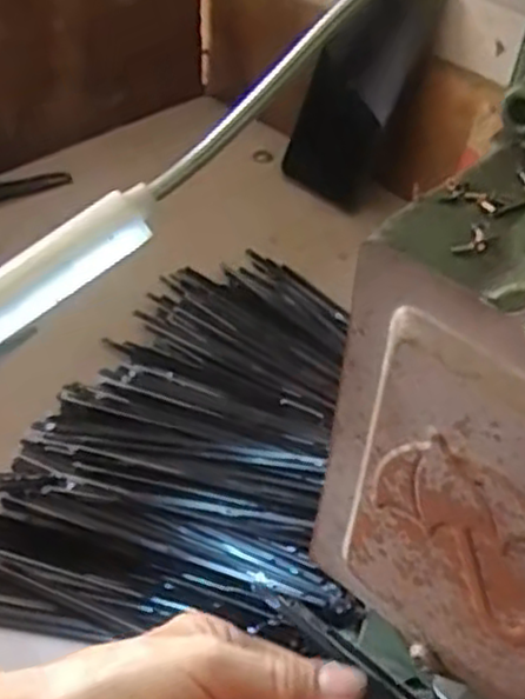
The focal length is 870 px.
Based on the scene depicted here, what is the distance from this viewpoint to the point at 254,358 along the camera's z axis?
20.61 inches

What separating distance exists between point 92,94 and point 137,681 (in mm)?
565

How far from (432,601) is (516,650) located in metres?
0.03

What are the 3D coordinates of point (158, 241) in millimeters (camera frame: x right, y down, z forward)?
(-85, -87, 729)

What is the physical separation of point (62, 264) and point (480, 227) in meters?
0.14

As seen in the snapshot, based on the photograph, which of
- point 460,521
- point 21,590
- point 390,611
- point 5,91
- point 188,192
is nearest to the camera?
point 460,521

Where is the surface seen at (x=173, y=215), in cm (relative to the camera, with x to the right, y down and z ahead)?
(-7.2, -10.8, 72.8)

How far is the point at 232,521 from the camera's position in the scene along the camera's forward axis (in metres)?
0.42

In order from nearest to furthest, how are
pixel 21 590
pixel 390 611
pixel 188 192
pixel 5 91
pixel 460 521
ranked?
pixel 460 521
pixel 390 611
pixel 21 590
pixel 5 91
pixel 188 192

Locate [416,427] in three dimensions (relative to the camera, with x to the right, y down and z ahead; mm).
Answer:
(35, 18, 192)

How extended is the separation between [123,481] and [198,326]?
137 millimetres

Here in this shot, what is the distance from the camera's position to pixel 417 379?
0.18m

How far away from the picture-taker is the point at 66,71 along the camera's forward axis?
0.71m

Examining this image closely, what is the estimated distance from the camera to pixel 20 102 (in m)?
0.67

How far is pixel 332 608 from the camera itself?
1.292ft

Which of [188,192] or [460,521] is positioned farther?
[188,192]

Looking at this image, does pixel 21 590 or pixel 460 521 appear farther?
pixel 21 590

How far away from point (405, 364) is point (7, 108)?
55.6 centimetres

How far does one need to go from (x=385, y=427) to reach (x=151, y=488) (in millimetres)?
256

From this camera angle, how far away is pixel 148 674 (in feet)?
0.91

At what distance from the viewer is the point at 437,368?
18.0cm

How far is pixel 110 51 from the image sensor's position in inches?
28.86

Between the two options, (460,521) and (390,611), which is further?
(390,611)
